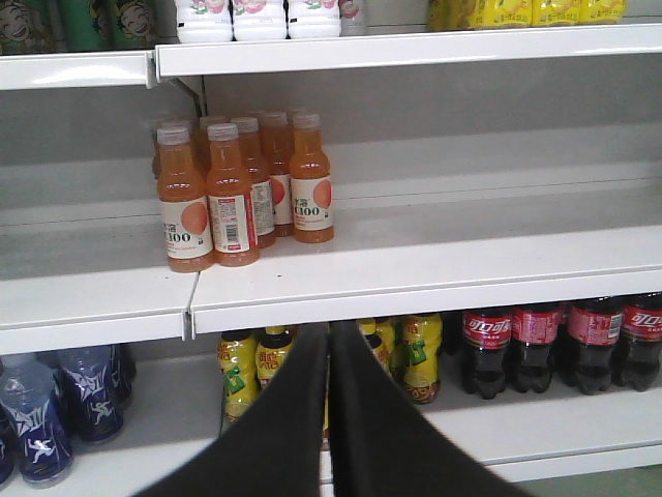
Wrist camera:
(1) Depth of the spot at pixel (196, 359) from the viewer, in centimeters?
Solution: About 104.3 cm.
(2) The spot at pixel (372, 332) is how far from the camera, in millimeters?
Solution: About 766 mm.
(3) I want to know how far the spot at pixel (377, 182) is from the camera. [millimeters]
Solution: About 964 mm.
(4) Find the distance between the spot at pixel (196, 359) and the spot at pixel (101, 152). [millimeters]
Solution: About 442 mm.
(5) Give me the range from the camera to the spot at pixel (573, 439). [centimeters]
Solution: About 80.6 cm.
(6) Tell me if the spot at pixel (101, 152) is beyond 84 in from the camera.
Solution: No.
